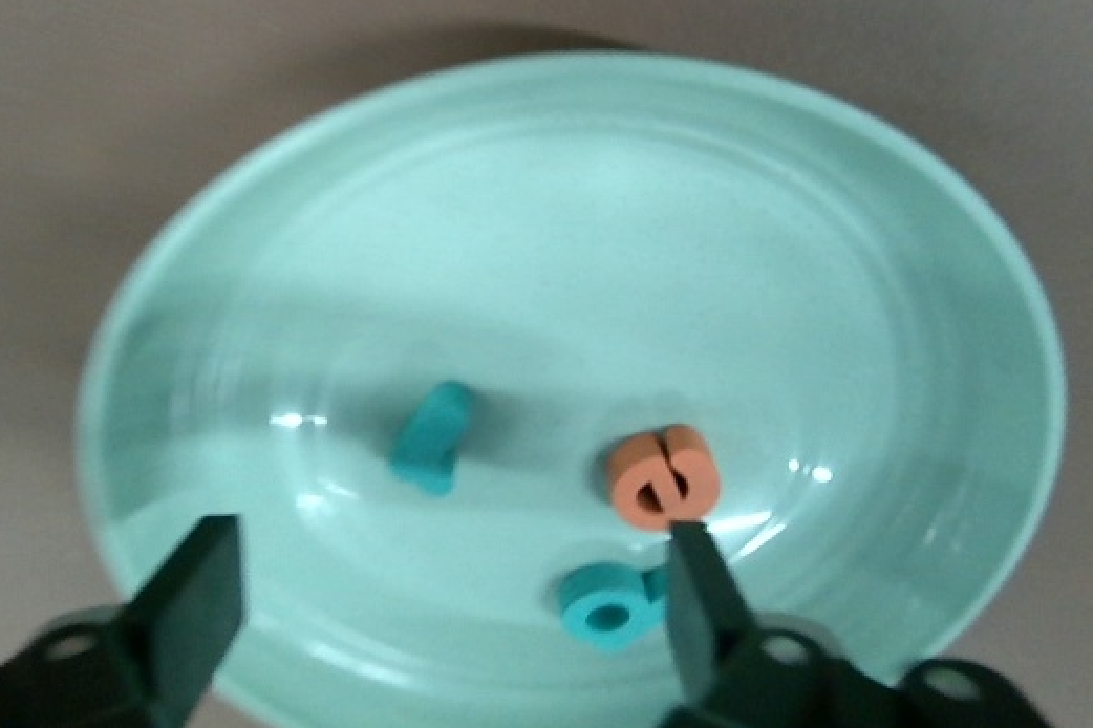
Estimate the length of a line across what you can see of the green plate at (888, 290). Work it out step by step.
Physical size ≈ 19.0 cm
Edge pixels: (78, 401), (1066, 401)
Size in pixels = 1066 - 78 = 988 px
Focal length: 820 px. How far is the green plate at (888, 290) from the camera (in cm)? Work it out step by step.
Distance from the camera = focal length · physical size / size in pixels = 820 · 19.0 / 988 = 15.8 cm
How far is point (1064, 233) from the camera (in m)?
0.172
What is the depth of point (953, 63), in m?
0.155
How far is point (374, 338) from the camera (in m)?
0.175
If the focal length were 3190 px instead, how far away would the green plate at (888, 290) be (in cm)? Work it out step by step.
Distance from the camera = focal length · physical size / size in pixels = 3190 · 19.0 / 988 = 61.3 cm
